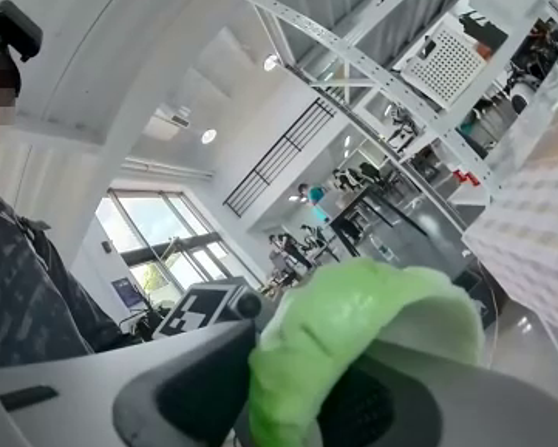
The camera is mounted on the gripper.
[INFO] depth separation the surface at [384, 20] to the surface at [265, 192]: 6.28 m
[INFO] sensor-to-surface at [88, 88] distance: 1.28 m
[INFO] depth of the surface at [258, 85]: 6.08 m
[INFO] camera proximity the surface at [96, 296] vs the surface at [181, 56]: The surface at [181, 56]
